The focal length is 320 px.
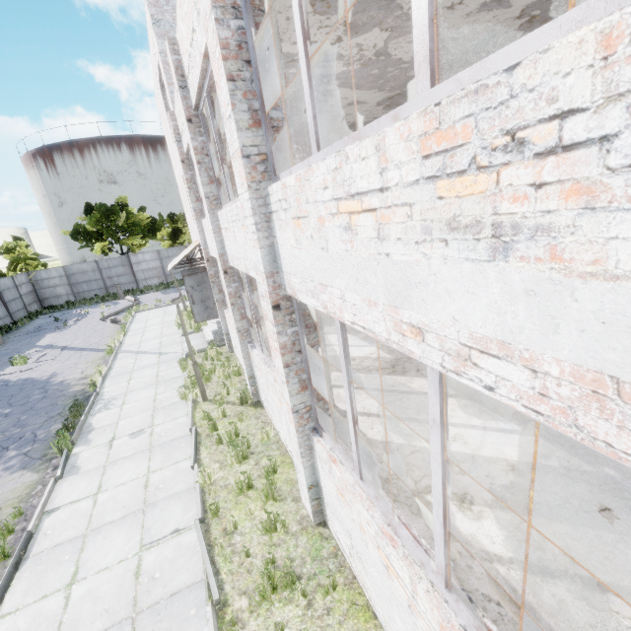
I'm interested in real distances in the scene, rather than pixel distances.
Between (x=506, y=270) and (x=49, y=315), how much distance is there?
3576cm

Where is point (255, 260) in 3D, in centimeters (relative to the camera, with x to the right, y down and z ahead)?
(-82, -75, 434)

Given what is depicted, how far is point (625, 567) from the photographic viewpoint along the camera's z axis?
319 cm

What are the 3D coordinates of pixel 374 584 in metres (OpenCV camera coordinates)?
(0.72, 3.28, 3.86)

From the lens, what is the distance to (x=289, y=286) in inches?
154

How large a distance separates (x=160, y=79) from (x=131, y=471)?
14.6m

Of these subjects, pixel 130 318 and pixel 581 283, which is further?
pixel 130 318

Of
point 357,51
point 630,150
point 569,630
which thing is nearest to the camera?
point 630,150

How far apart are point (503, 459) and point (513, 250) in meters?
4.65

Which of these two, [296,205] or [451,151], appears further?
[296,205]

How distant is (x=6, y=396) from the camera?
12.4 meters

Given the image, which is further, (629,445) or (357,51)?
(357,51)

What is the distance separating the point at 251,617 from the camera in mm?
4273

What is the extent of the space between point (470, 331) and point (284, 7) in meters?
5.63

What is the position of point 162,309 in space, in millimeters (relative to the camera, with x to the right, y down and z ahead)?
(-11328, -474, 23312)

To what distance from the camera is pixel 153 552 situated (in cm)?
536

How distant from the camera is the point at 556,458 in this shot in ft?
14.9

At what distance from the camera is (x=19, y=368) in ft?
50.4

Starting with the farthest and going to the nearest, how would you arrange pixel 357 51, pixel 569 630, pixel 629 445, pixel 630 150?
pixel 357 51 → pixel 569 630 → pixel 629 445 → pixel 630 150

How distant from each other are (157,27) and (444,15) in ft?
32.1

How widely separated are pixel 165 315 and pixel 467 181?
74.0 ft

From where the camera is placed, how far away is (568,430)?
1.19 meters

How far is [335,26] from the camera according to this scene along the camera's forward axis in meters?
5.25
